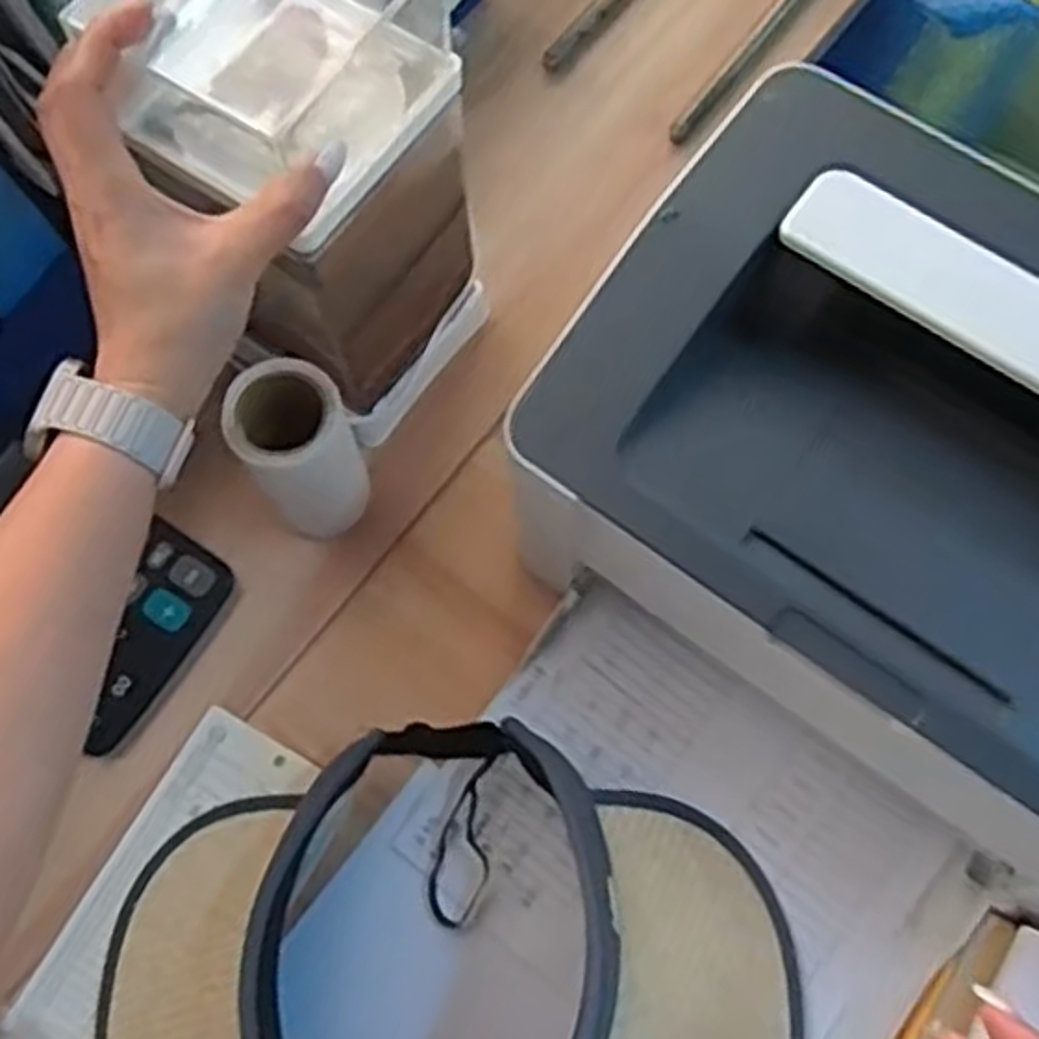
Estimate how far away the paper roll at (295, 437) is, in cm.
57.1
